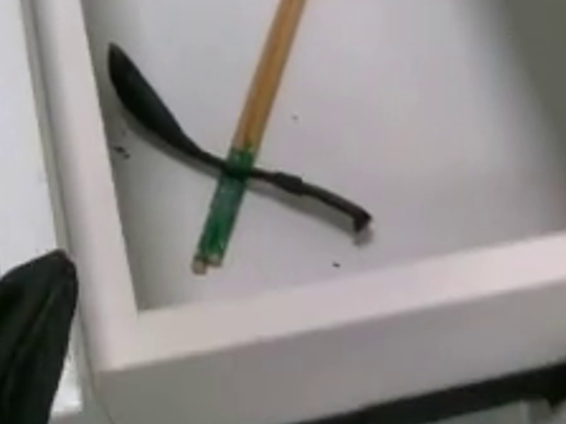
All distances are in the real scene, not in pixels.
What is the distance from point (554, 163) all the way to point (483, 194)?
0.049 metres

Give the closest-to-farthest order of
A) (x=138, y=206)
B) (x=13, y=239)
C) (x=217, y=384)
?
(x=13, y=239), (x=217, y=384), (x=138, y=206)

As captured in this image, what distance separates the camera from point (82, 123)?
31.2cm

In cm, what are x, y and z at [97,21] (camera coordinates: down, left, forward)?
(-11.0, 10.8, 50.5)

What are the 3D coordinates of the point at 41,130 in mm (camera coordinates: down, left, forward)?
(-26, 79, 279)

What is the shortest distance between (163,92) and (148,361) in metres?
0.248

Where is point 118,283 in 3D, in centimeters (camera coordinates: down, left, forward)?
(2.5, 5.6, 28.1)

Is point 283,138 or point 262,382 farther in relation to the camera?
point 283,138

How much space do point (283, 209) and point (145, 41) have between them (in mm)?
134

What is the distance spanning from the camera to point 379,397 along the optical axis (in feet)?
1.206

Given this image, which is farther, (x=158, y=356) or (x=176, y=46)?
(x=176, y=46)

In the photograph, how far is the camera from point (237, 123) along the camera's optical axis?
1.563 feet

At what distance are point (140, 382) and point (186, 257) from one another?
0.164 meters

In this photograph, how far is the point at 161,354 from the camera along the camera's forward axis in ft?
0.880

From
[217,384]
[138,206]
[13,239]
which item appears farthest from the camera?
[138,206]

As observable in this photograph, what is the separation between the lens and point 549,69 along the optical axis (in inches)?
19.92

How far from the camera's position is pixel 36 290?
0.374 ft

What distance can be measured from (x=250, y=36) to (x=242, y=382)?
0.846ft

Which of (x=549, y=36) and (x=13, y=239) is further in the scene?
(x=549, y=36)

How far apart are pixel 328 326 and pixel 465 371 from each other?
113 millimetres

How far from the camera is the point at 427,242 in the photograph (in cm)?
44.6

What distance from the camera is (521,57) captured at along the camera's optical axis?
50.9 cm

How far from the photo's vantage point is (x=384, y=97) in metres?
0.491
